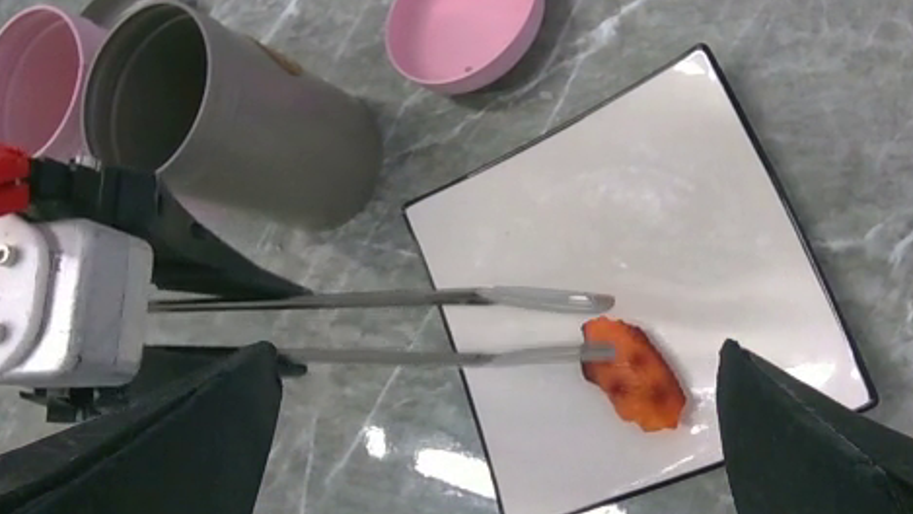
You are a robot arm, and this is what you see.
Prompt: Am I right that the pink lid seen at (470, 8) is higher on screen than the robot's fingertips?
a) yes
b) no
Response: a

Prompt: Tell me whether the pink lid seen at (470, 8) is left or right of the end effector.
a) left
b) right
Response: a

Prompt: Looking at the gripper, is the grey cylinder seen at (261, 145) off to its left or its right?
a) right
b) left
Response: b

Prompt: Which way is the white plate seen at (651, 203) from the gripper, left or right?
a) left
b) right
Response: b

